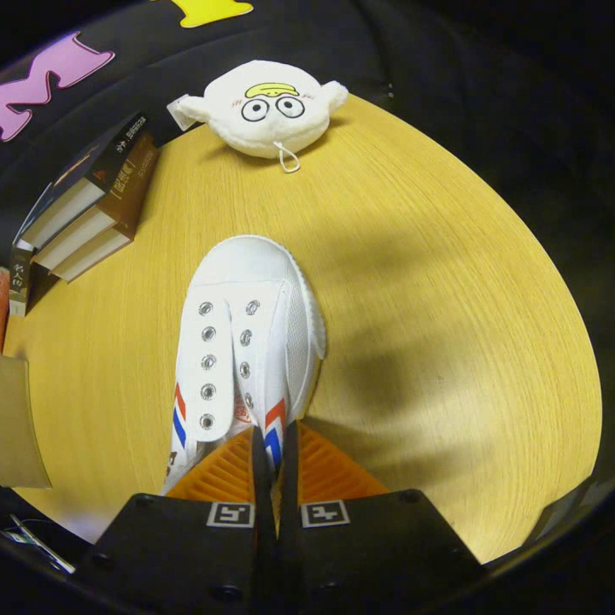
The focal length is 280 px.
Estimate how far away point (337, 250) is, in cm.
20.6
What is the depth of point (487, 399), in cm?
12.9
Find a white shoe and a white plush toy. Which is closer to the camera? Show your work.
White shoe: at (249, 353), depth ≈ 14.8 cm
White plush toy: at (268, 118), depth ≈ 20.8 cm
Comparison: 14.8 < 20.8
Closer: white shoe
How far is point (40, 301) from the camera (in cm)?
41.2
